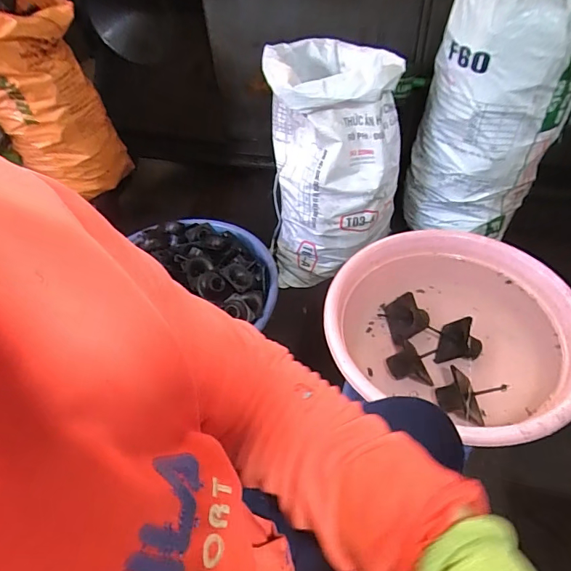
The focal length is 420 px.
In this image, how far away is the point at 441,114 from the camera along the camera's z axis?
128.6 centimetres

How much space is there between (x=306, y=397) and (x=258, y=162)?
190.5 centimetres

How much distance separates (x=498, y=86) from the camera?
1.175 metres

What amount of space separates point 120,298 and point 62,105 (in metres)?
1.527

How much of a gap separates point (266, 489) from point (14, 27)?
1.529 meters

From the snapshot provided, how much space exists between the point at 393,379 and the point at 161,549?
2.132ft

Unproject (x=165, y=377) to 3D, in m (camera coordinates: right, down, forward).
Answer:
(-0.054, 0.041, 0.189)

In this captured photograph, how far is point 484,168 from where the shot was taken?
129.1 cm

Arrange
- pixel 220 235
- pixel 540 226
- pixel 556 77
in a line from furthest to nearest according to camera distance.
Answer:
pixel 540 226
pixel 220 235
pixel 556 77

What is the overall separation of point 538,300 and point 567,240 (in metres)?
1.518

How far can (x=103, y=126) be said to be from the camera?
1516mm

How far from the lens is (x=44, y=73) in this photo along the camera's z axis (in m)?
1.326

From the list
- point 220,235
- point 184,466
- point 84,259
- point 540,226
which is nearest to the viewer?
point 84,259

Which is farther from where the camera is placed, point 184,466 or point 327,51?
point 327,51

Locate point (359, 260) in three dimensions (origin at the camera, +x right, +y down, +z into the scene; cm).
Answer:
(14.9, -5.0, 85.0)

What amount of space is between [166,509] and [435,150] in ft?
4.737

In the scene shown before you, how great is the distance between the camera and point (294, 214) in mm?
1392

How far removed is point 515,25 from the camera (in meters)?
1.055

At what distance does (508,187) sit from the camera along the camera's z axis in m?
1.336

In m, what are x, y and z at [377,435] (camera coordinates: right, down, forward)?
(0.057, 0.093, 0.262)

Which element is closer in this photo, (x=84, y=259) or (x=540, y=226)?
(x=84, y=259)

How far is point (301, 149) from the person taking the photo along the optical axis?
132.5 centimetres
